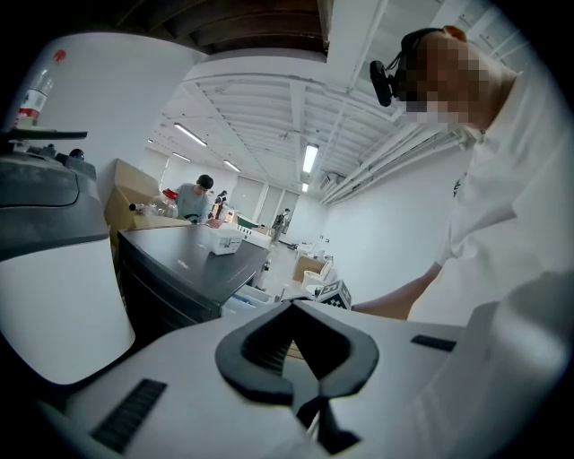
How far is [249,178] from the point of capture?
14.814 ft

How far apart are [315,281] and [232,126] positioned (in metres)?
3.827

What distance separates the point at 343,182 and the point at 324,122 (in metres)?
1.408

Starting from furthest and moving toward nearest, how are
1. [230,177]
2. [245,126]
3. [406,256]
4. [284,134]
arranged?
[230,177] → [245,126] → [284,134] → [406,256]

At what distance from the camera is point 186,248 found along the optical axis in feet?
1.488

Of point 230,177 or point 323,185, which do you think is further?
point 230,177

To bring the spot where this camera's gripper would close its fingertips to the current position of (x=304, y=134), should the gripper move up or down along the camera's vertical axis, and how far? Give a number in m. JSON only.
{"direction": "up", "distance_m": 1.612}

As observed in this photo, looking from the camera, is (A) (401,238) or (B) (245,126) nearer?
(A) (401,238)

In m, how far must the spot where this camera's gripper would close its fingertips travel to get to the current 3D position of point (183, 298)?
0.360

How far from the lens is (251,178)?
4510 mm

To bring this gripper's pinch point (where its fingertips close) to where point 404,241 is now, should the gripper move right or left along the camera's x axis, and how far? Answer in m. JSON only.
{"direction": "right", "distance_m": 1.253}

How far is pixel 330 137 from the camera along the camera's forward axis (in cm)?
165.0

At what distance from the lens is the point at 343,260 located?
2.675 m

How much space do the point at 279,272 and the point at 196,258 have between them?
3.035m

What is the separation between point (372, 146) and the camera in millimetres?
1698

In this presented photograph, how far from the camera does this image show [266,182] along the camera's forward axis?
4.512 metres

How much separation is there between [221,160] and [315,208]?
3.732 meters

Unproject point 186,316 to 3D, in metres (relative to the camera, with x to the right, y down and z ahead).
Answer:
(-0.288, 0.240, 0.290)

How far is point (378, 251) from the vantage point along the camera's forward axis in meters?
1.655

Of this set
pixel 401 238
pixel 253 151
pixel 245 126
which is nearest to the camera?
pixel 401 238

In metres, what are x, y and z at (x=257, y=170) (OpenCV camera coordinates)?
(-1.061, -2.074, 4.382)

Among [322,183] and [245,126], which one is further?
[322,183]

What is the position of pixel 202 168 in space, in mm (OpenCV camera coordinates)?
(-3151, -2262, 4206)

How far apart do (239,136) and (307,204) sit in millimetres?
2909

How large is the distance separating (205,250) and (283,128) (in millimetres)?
2581

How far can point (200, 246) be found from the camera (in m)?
0.533

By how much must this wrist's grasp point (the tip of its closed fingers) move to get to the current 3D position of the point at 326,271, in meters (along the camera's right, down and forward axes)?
(0.784, 0.786, 2.579)
